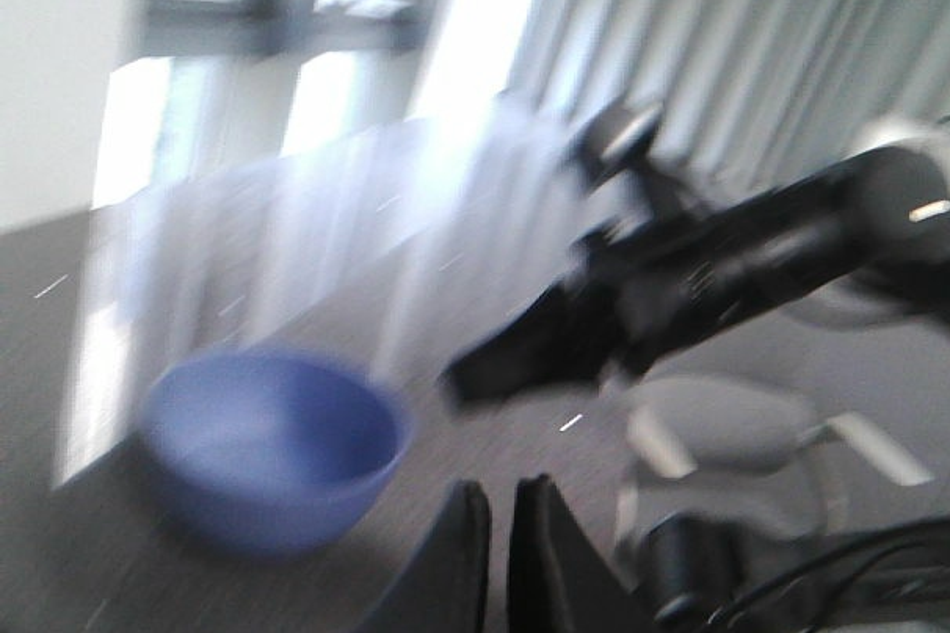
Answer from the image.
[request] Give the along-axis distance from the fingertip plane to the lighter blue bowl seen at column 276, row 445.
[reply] 0.343 meters
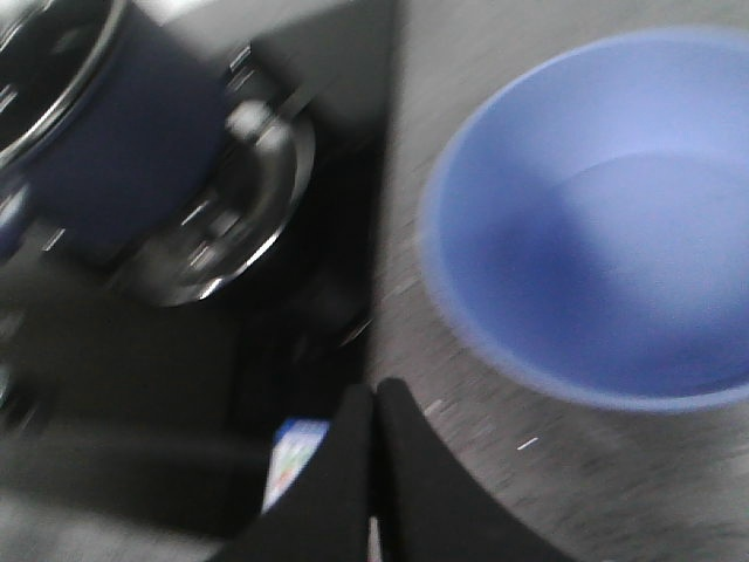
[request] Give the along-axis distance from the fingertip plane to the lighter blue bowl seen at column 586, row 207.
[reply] 0.164 meters
